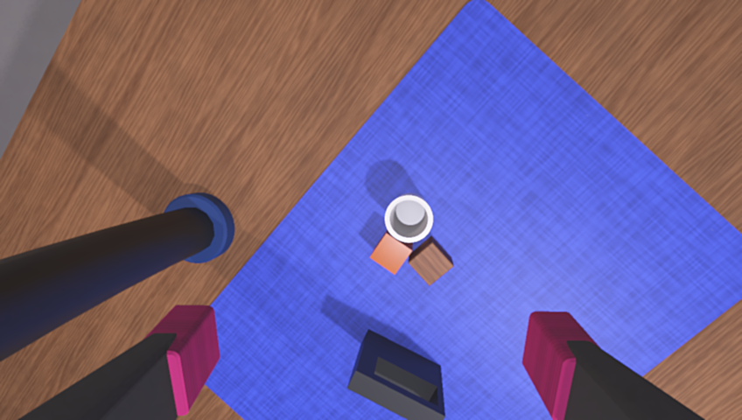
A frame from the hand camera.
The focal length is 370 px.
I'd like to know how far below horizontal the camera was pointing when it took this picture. 78 degrees
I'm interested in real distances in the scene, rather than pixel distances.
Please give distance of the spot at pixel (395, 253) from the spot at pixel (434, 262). 45 millimeters
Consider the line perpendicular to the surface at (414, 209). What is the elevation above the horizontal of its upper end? 90 degrees
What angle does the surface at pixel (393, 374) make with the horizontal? 0 degrees
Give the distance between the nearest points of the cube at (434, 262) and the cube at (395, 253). 4 millimeters
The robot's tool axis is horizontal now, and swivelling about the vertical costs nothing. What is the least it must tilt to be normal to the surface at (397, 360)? 0 degrees
